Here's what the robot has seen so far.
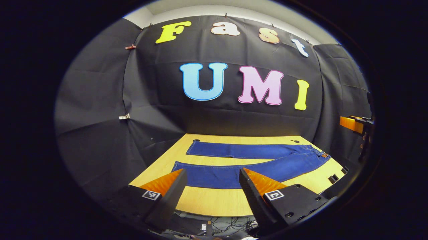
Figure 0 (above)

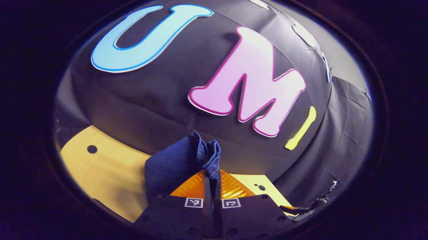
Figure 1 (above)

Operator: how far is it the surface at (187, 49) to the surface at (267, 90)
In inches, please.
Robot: It's about 9.3 inches.
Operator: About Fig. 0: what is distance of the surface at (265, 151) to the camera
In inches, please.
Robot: Roughly 24.7 inches from the viewpoint.
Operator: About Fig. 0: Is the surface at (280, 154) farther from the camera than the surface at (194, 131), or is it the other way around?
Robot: That's the surface at (194, 131).
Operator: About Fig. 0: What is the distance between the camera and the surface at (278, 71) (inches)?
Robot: Looks like 24.1 inches.
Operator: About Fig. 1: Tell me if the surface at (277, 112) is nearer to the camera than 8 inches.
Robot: No.
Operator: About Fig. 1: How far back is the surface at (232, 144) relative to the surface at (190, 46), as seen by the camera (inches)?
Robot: Something like 7.3 inches.
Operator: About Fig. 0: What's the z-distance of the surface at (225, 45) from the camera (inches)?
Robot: The depth is 22.2 inches.
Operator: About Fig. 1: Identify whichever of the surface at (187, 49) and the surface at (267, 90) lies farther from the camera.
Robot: The surface at (267, 90) is more distant.
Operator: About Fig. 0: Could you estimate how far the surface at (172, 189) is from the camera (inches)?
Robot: About 3.2 inches.
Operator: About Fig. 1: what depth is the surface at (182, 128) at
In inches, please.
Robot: 11.3 inches or so.
